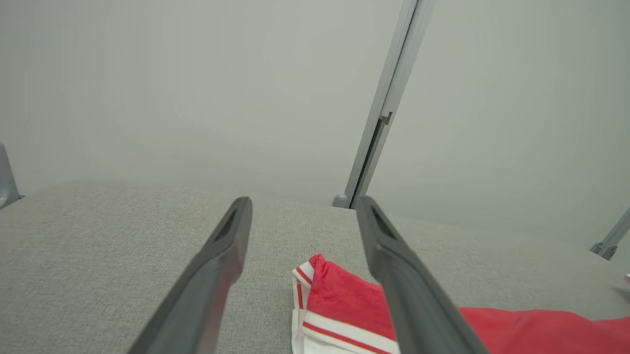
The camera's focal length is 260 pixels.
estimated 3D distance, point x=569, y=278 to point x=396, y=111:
48.9 cm
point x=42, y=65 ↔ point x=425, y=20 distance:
89.6 cm
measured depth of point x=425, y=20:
61.5 cm
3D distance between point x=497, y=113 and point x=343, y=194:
48.2 cm
